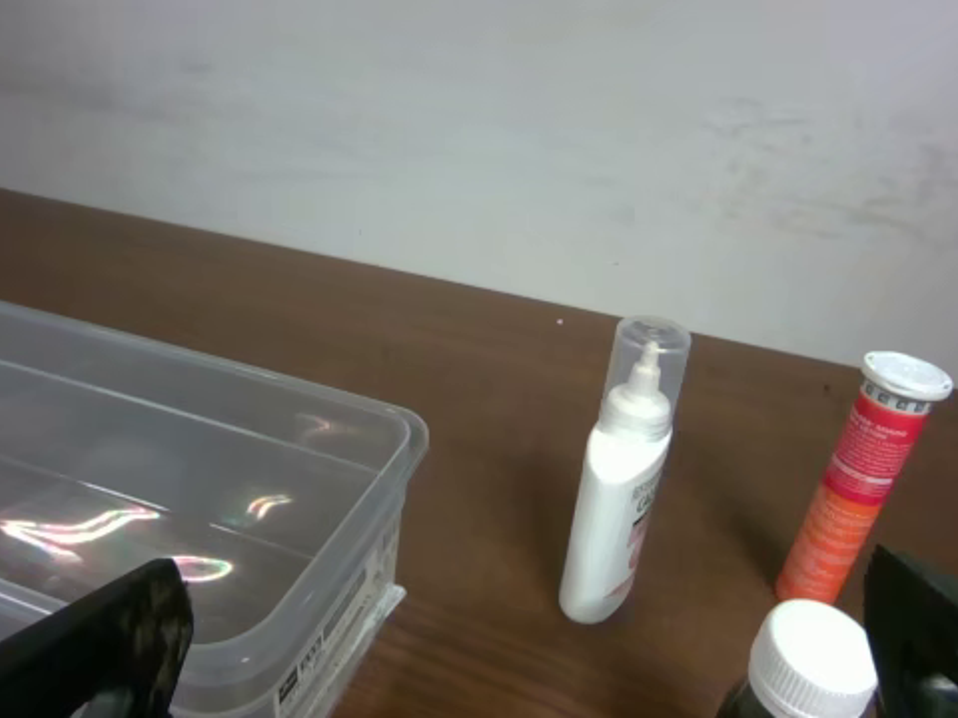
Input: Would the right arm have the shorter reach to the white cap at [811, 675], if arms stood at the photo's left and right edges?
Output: Yes.
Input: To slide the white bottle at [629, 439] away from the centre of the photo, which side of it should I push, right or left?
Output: Left.
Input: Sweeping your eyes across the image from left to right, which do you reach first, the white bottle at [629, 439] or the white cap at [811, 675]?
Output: The white bottle.
